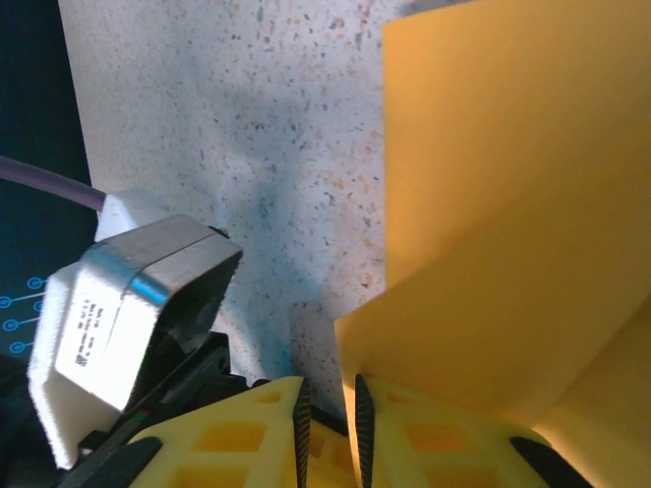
Operator: The surface at (156, 374) from the surface at (439, 137), distance in centimeters? Leave out the unit.
Robot: 12.0
Operator: Compute the depth of the surface at (100, 290) in camera coordinates. (in centimeters) Leave out the unit.
Robot: 9.1
Operator: Depth check: is the surface at (613, 468) in front of the surface at (232, 298) from the camera's point of view?
Robot: Yes.
Operator: I need to know: is the surface at (152, 38) over 50 centimetres from the camera?
Robot: No.
Operator: Say whether the surface at (156, 374) is located less than 27 centimetres from the camera that shot this.
Robot: Yes.
Operator: What is the depth value of the surface at (132, 333) in centimeters? Leave out the unit.
Robot: 9.2
